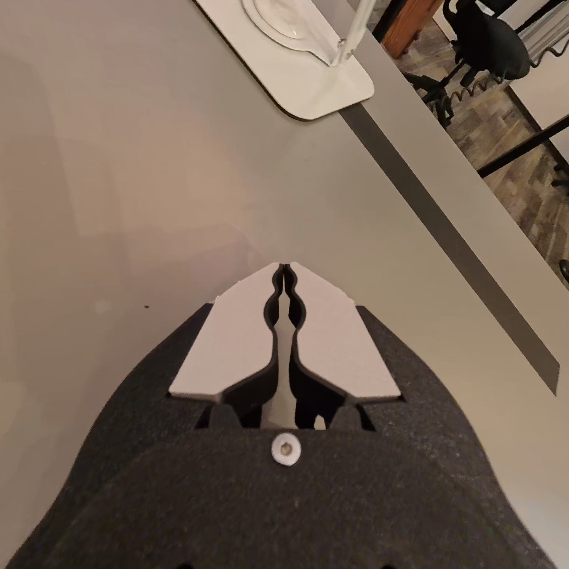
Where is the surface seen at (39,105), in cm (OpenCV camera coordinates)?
(-14.7, -10.7, 14.3)

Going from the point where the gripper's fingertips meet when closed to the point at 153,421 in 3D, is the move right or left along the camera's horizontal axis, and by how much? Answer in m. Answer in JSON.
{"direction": "left", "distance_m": 0.032}

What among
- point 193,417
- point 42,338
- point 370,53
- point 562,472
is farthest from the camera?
point 370,53

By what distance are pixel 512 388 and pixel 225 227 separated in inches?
12.54

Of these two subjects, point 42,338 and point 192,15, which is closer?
point 42,338

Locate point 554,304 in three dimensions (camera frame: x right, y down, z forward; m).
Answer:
(0.373, 0.027, 0.330)

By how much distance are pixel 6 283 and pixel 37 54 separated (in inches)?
5.94

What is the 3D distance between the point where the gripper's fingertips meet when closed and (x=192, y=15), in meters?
0.26

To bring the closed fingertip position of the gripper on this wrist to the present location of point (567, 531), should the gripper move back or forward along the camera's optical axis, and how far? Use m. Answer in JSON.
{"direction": "forward", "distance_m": 0.071}

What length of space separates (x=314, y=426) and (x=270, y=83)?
290mm

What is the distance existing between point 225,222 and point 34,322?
0.12m

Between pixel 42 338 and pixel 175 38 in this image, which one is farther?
pixel 175 38

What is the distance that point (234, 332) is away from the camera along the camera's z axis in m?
0.08

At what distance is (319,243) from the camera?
199 millimetres

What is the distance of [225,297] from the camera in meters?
0.10

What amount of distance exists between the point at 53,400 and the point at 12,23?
0.755 ft

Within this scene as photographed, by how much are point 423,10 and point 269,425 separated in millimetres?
2800

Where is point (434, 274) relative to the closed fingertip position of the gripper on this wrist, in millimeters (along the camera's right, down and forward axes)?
(155, 0, 104)

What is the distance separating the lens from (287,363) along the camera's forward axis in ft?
0.52

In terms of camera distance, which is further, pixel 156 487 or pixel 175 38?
pixel 175 38

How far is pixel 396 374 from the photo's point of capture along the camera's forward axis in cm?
6.9

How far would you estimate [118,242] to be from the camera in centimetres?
14.0

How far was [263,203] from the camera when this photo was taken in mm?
187

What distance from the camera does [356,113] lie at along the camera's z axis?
0.27 meters

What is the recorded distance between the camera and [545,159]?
2.84 metres

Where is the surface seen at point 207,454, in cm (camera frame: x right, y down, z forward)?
(-1.6, 3.4, 4.8)

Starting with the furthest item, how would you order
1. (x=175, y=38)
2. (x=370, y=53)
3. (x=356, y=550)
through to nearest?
(x=370, y=53)
(x=175, y=38)
(x=356, y=550)
